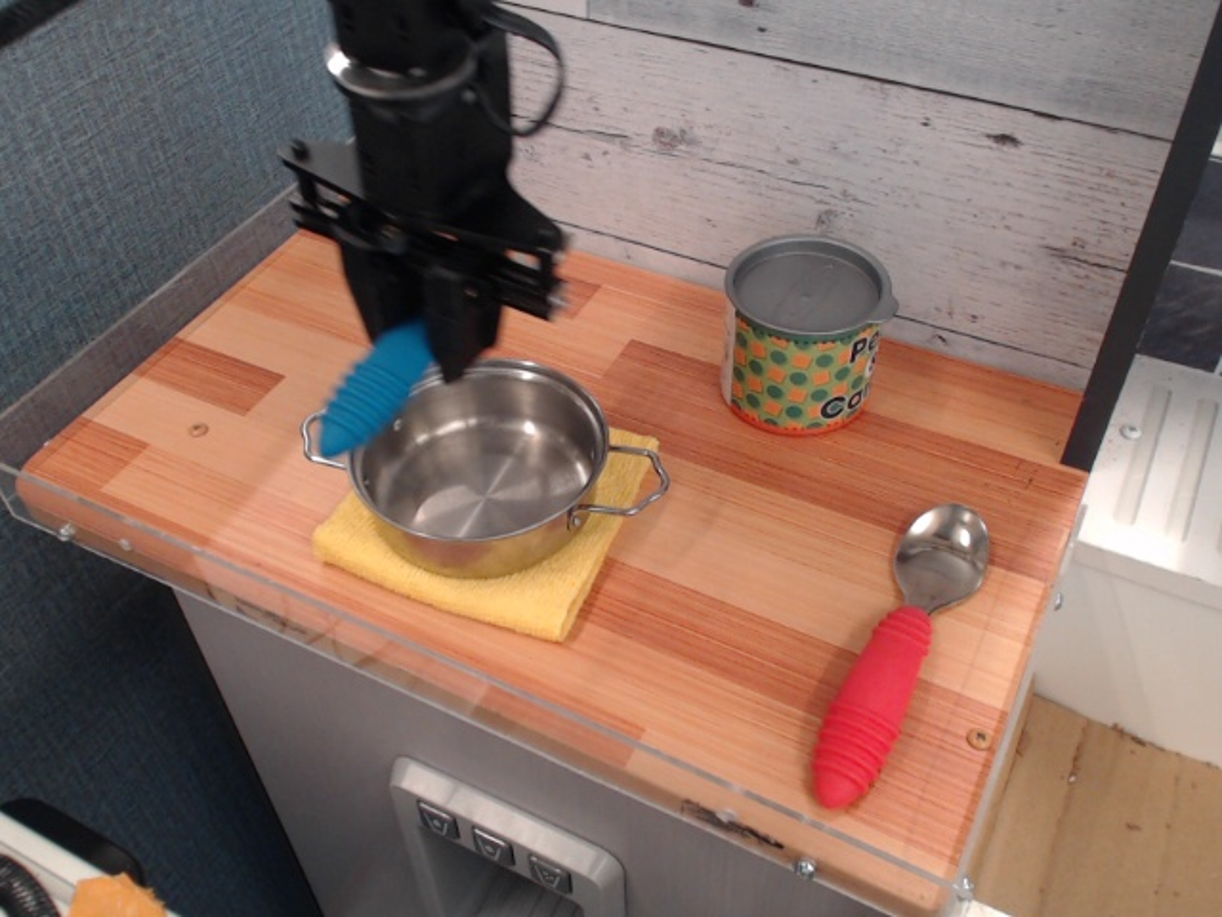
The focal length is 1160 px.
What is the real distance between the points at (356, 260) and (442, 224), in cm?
4.0
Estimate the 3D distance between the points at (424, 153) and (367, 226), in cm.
4.8
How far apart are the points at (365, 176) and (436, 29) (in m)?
0.055
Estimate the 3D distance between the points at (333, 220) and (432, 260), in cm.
3.9
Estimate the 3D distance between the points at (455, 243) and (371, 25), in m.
0.072
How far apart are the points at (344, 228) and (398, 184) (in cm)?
3.4
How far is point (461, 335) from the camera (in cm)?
37.2
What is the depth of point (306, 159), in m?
0.370
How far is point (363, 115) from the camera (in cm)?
33.2
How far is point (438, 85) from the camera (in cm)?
31.6
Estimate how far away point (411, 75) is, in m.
0.316
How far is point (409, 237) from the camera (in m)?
0.373
